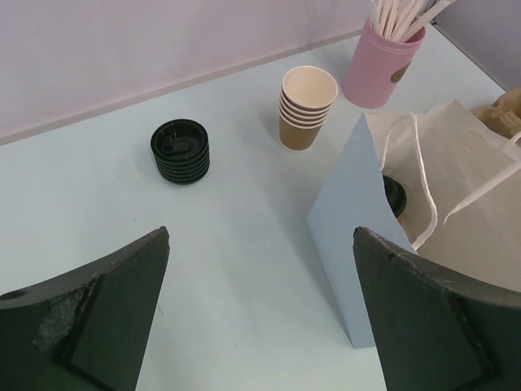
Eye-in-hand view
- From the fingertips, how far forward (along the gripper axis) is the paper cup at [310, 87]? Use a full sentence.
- To be level with the paper cup at [310, 87], the gripper must still advance 40.3 centimeters.
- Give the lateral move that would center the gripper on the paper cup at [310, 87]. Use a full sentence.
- The lateral offset of the paper cup at [310, 87] from the gripper fingertips is 8.3 centimeters right.
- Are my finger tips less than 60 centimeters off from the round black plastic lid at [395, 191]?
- yes
